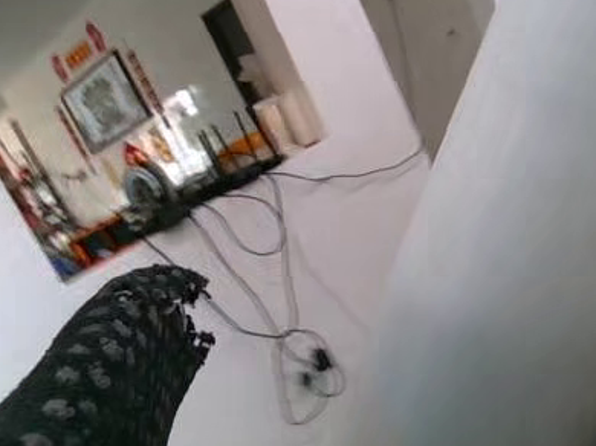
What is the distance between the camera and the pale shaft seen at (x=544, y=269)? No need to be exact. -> 7 cm
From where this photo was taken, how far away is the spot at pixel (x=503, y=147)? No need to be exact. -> 7 cm
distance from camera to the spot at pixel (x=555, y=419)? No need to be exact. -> 7 cm
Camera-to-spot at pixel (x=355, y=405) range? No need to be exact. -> 8 cm
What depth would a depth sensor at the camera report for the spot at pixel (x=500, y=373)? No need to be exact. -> 7 cm
